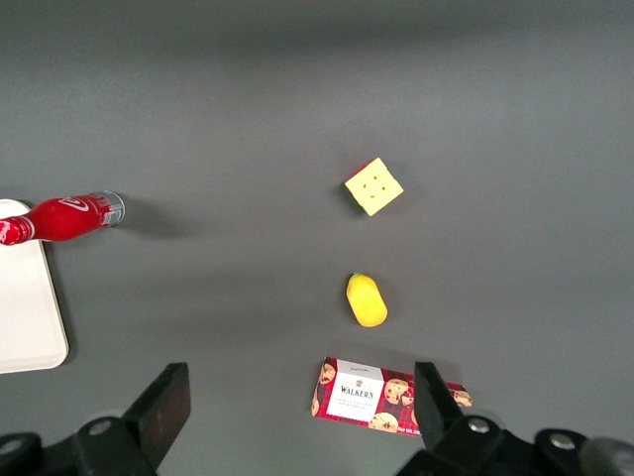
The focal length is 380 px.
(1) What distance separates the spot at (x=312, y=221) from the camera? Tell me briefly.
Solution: 0.570m.
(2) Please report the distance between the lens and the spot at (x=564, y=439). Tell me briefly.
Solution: Roughly 0.086m from the viewpoint.
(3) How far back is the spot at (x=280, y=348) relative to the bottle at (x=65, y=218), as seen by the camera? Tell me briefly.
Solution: 0.169m farther.
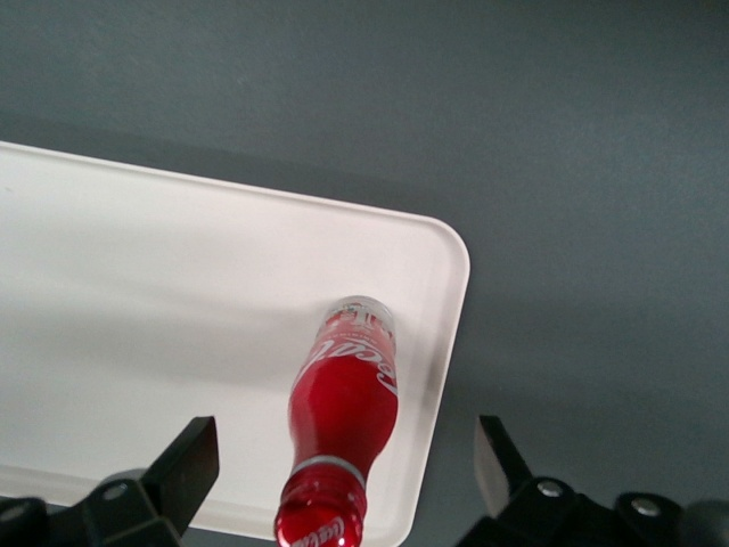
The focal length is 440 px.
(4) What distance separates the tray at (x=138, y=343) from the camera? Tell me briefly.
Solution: 0.314m.
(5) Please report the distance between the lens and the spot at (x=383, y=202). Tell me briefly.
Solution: Roughly 0.295m from the viewpoint.
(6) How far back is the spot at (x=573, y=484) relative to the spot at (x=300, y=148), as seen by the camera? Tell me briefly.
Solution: 0.051m farther.
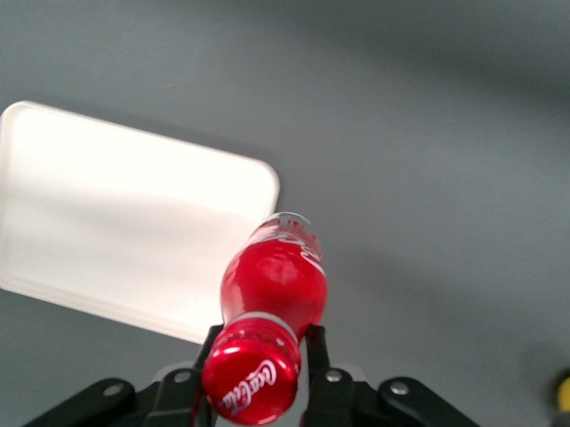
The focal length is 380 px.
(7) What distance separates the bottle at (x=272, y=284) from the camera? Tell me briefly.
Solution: 0.162m.
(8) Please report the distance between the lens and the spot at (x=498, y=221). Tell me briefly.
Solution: Roughly 0.488m from the viewpoint.
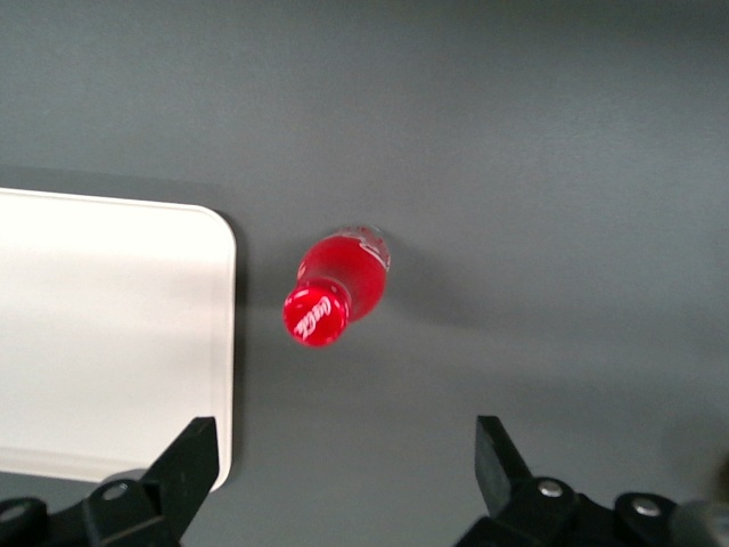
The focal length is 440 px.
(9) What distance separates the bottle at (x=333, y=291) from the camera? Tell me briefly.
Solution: 0.193m.
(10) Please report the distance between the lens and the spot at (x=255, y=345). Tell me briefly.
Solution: Roughly 0.389m from the viewpoint.
